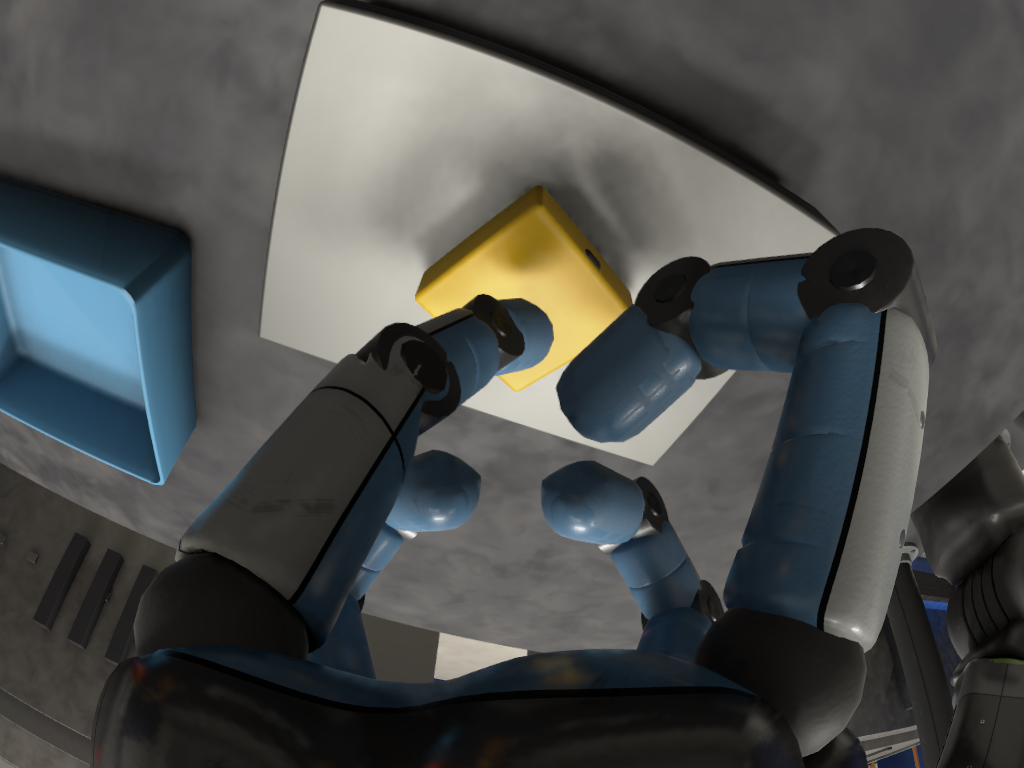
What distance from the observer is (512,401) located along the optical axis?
209 mm

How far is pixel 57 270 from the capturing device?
21.1 cm

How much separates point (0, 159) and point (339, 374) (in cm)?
28.5

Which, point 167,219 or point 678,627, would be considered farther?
point 167,219

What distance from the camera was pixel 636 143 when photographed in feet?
0.457

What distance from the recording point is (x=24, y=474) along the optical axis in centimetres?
36.9

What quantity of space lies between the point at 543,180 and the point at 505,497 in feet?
0.680

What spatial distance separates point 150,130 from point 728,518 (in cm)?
38.2

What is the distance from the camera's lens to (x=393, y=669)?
1632 millimetres

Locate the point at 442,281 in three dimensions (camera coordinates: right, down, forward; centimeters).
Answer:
(-2.1, -3.0, 15.4)

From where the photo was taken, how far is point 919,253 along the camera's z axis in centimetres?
18.6

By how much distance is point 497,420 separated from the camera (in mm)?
268

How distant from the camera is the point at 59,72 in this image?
5.68 inches

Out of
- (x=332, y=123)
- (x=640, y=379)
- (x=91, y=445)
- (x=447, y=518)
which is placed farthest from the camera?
(x=91, y=445)

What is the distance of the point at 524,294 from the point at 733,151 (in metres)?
0.098

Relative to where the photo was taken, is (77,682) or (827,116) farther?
(77,682)

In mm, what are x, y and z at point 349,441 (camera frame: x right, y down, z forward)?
(-20, 7, 63)

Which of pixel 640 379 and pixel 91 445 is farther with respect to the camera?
pixel 91 445

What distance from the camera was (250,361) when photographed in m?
0.251

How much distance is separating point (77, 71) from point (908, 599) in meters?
0.872

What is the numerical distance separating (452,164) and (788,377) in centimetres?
19.0

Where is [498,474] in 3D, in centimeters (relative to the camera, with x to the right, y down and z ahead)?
(-0.8, 5.1, 29.7)

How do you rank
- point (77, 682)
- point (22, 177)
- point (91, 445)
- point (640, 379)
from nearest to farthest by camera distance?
1. point (640, 379)
2. point (22, 177)
3. point (91, 445)
4. point (77, 682)
